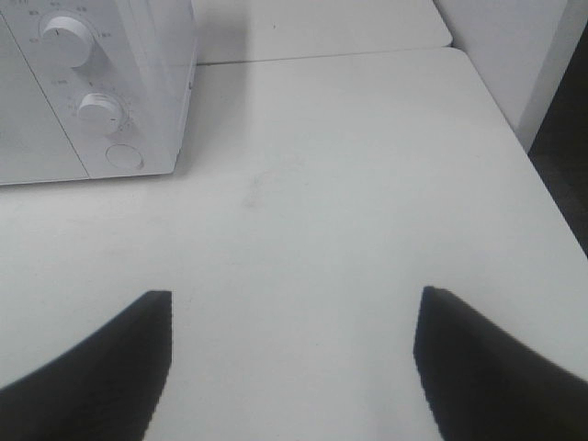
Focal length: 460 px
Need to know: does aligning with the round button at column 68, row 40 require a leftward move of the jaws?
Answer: yes
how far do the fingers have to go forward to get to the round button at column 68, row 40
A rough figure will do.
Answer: approximately 0.30 m
